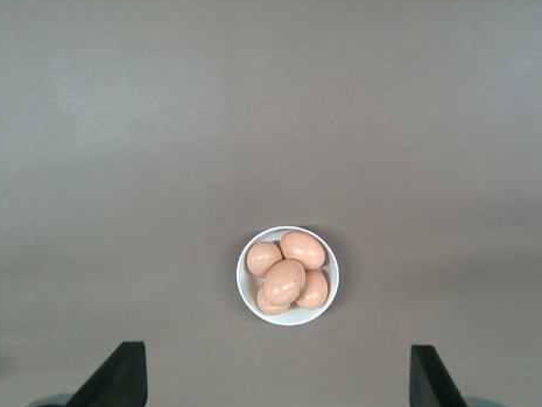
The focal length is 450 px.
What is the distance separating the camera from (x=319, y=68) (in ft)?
1.75

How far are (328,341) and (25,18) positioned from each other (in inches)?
21.57

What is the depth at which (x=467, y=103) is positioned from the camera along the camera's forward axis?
0.52 m

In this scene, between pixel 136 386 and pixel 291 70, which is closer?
pixel 136 386

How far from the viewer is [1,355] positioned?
24.99 inches

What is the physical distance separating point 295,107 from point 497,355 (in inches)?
16.11

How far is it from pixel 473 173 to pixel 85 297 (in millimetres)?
519

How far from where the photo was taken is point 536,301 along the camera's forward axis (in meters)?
0.55

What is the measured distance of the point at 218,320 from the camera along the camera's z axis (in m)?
0.60

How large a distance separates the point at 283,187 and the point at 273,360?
0.23 metres

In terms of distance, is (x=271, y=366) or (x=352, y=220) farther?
(x=271, y=366)

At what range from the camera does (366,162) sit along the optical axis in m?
0.55

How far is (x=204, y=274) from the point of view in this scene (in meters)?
0.59

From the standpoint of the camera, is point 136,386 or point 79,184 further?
point 79,184

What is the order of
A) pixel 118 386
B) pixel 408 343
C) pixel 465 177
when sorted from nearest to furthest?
pixel 118 386 < pixel 465 177 < pixel 408 343

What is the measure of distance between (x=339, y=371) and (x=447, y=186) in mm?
277

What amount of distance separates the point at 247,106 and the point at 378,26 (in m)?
0.18

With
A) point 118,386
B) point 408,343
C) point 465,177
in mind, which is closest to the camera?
point 118,386

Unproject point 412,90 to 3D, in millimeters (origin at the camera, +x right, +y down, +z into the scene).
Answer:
(170, -136, 526)

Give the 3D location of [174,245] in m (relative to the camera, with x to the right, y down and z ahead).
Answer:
(-0.121, 0.053, 0.587)

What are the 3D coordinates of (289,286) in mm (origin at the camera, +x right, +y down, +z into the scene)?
(21, 90, 495)

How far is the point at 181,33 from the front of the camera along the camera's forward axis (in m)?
0.55

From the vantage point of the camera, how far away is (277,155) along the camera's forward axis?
0.56 metres
